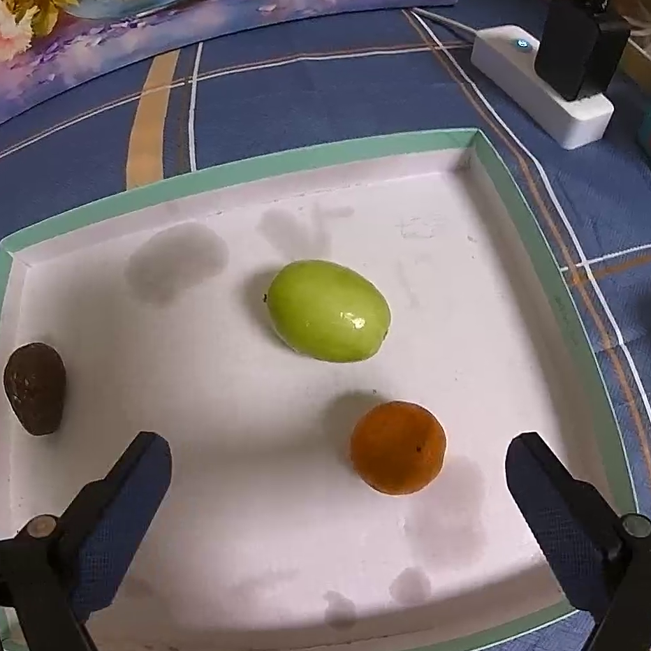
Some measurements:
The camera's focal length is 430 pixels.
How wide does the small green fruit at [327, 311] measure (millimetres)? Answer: roughly 48 millimetres
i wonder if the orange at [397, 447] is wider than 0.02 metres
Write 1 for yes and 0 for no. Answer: 1
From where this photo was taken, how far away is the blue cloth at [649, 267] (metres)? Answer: roughly 0.193 metres
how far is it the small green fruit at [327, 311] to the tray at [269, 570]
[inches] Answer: roughly 4.1 inches
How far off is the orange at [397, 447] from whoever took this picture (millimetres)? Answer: roughly 140 millimetres
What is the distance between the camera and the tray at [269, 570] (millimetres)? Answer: roughly 147 millimetres
